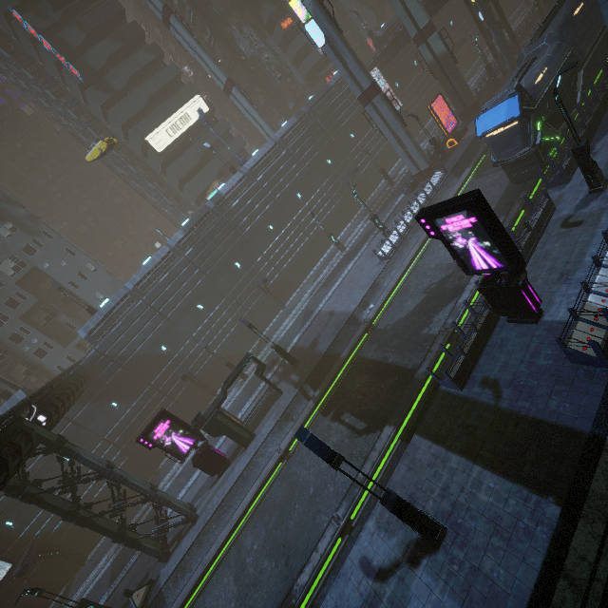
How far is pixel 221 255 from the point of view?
3322cm

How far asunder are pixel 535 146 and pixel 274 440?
2348cm

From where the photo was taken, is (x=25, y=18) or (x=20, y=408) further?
(x=25, y=18)

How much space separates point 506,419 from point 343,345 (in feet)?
41.4

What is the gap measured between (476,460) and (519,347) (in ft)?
15.1

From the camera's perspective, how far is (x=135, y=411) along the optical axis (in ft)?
97.0

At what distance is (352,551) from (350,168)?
40203 mm

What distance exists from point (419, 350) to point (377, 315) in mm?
5345

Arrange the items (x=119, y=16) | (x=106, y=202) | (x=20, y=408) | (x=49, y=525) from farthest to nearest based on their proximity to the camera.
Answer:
1. (x=106, y=202)
2. (x=119, y=16)
3. (x=49, y=525)
4. (x=20, y=408)

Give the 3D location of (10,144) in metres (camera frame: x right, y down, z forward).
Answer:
(-53.26, -28.92, 55.25)

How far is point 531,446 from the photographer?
362 inches

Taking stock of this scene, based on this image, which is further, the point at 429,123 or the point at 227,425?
the point at 429,123

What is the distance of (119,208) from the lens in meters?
62.8

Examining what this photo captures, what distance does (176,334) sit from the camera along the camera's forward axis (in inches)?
1235

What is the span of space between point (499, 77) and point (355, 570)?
1943 inches

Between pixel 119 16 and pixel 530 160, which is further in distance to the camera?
pixel 119 16

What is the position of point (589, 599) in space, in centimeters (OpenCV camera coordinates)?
(618, 641, 658)

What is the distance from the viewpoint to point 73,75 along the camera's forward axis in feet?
121

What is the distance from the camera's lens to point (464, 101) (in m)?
32.8

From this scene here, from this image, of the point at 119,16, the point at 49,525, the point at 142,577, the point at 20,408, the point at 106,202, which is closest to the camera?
the point at 20,408

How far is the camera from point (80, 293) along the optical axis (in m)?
39.4

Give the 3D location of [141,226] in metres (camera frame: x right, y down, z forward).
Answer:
(-34.53, -16.41, 64.44)

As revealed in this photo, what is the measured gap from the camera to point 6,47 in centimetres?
4138
